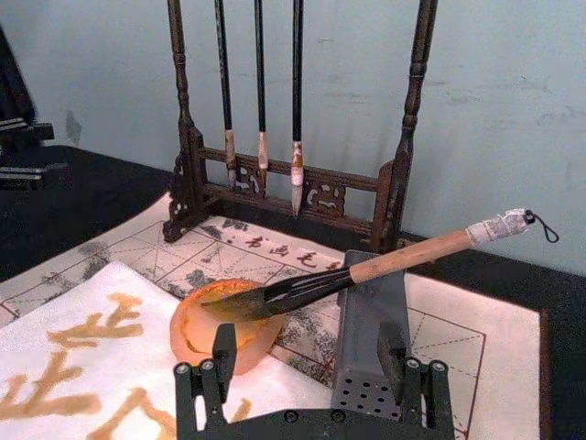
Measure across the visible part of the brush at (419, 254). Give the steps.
Real span ≈ 23.5 cm
Opposite edges: (217, 316), (533, 220)
Apparent span = √((533 - 217)² + (316 - 220)²) = 330 px
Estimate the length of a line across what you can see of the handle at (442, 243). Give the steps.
Real span ≈ 11.2 cm
Opposite edges: (349, 273), (526, 218)
Apparent span = √((526 - 349)² + (273 - 218)²) = 185 px
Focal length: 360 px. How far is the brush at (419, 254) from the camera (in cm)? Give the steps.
Depth = focal length × real span / apparent span = 360 × 23.5 / 330 = 25.6 cm
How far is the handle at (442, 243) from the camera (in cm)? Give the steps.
Depth = focal length × real span / apparent span = 360 × 11.2 / 185 = 21.8 cm
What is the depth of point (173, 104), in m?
0.60
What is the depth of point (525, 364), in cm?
27.6
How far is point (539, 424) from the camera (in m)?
0.23
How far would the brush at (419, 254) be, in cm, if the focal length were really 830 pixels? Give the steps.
Depth = focal length × real span / apparent span = 830 × 23.5 / 330 = 59.1 cm
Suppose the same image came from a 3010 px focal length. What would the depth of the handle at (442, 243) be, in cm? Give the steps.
Depth = focal length × real span / apparent span = 3010 × 11.2 / 185 = 182.2 cm
